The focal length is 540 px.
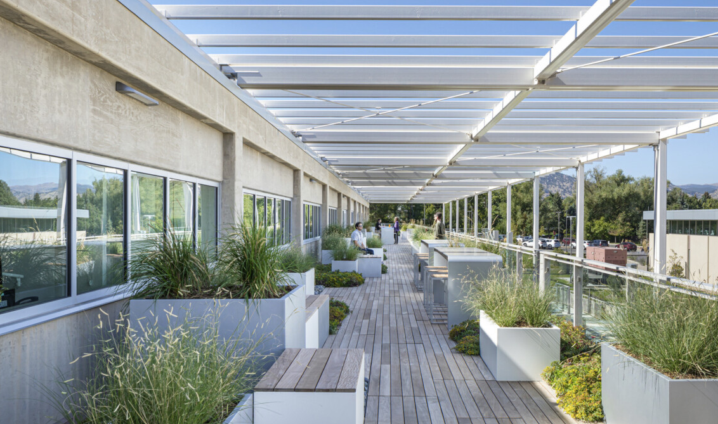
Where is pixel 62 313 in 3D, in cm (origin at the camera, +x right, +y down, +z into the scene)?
(-205, 71, 388)

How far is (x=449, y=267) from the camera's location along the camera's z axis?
7454 mm

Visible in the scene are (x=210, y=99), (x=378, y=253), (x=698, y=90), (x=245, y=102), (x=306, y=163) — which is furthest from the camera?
(x=378, y=253)

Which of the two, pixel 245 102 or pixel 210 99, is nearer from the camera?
pixel 210 99

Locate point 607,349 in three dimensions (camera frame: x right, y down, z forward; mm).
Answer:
(1797, 995, 3768)

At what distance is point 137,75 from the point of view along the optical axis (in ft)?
14.9

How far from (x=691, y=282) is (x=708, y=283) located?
11 centimetres

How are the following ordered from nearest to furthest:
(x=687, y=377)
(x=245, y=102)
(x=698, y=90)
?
1. (x=687, y=377)
2. (x=698, y=90)
3. (x=245, y=102)

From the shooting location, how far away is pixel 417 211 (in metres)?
67.8

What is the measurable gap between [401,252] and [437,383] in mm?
19938

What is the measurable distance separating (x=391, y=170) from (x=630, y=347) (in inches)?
452

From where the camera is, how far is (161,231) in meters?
5.44

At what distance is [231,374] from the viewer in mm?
3015

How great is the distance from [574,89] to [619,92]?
1011mm

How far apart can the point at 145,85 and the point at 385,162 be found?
27.1 feet

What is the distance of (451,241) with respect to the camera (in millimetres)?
14364

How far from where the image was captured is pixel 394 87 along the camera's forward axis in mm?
5555

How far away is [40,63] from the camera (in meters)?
3.66

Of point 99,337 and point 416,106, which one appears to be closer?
point 99,337

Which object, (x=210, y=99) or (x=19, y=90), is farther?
(x=210, y=99)

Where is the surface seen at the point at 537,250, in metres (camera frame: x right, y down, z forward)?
(2.44, 0.53, 7.24)

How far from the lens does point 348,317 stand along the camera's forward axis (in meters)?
8.45

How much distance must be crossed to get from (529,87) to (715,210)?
39510 mm
